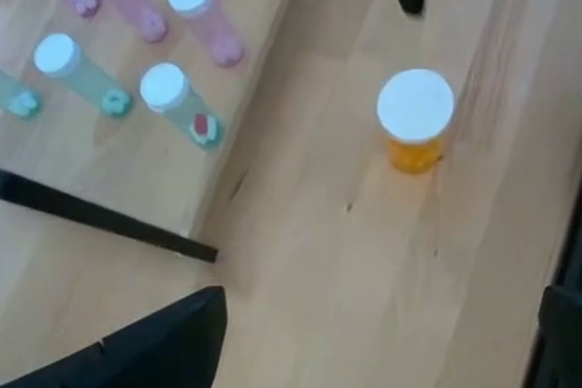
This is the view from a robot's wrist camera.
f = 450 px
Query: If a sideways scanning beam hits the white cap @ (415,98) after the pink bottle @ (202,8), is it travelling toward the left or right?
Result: right
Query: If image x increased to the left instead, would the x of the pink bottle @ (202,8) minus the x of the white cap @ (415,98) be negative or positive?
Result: positive
